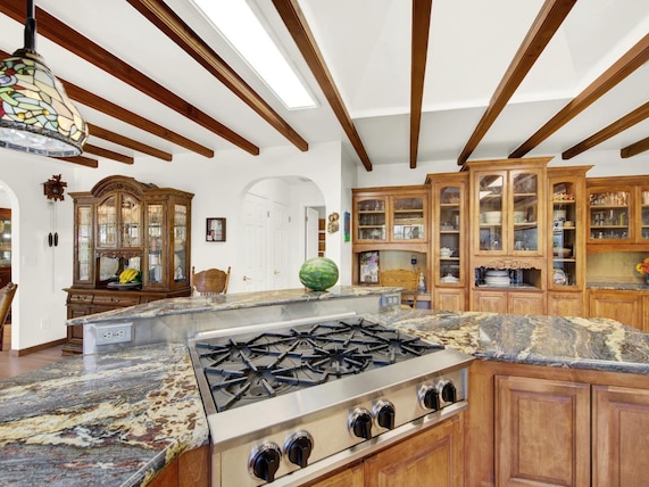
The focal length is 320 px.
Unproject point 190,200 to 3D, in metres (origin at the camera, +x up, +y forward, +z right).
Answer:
(0.54, 4.14, -1.70)

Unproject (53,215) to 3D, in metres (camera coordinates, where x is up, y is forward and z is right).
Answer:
(0.37, 4.34, -3.56)

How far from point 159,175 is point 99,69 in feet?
7.34

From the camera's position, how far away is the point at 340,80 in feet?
8.00

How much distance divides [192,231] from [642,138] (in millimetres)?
5360

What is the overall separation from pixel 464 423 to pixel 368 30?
2.12 m

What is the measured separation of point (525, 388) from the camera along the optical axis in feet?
4.12

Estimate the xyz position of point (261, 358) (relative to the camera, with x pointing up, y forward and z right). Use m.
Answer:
(-0.43, 1.21, -0.23)

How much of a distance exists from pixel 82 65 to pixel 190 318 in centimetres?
191

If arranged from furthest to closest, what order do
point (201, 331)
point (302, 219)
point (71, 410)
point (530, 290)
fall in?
1. point (302, 219)
2. point (530, 290)
3. point (201, 331)
4. point (71, 410)

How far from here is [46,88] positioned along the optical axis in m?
1.22

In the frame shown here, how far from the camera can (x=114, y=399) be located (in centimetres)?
89

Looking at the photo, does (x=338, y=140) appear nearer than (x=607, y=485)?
No

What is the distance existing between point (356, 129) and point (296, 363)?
2668 mm

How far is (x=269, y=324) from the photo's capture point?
5.40 ft

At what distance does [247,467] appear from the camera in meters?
0.79

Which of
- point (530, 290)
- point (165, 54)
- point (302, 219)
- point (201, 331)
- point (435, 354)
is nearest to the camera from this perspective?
point (435, 354)

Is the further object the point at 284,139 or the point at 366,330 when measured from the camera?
the point at 284,139

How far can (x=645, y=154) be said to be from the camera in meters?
3.79

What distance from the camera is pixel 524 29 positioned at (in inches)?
74.0

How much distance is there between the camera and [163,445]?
2.22 feet

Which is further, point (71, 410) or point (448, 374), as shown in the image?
point (448, 374)

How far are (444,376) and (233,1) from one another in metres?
1.93
